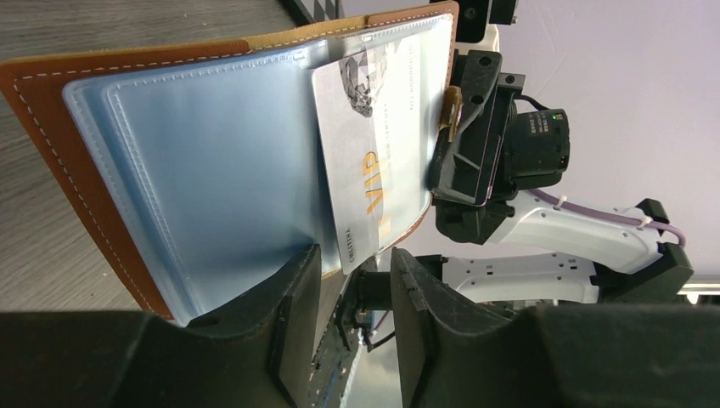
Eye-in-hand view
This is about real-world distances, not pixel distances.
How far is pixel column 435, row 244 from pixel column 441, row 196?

71 centimeters

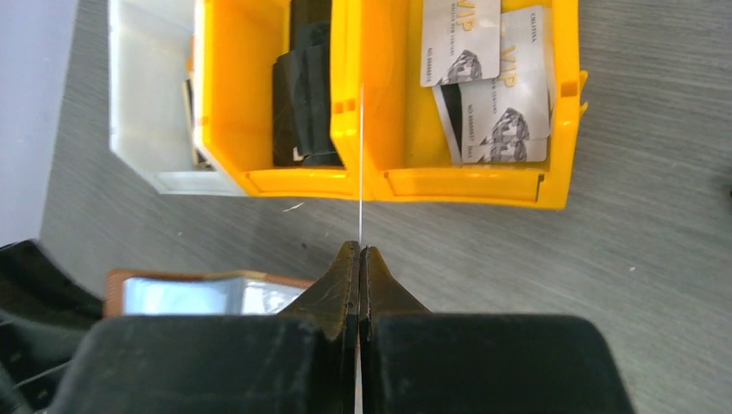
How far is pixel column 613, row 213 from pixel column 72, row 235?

63 centimeters

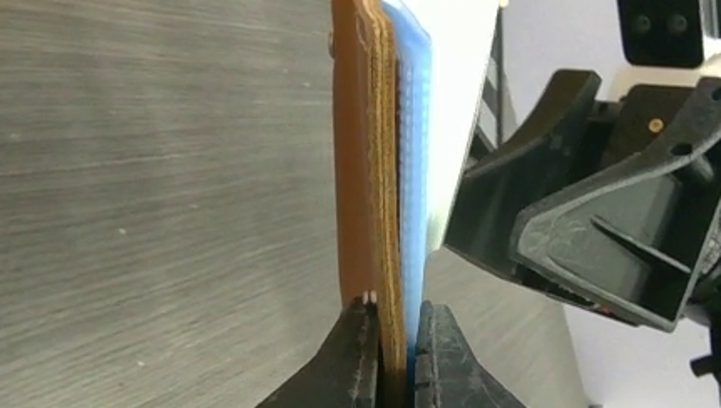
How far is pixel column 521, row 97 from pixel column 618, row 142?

53 centimeters

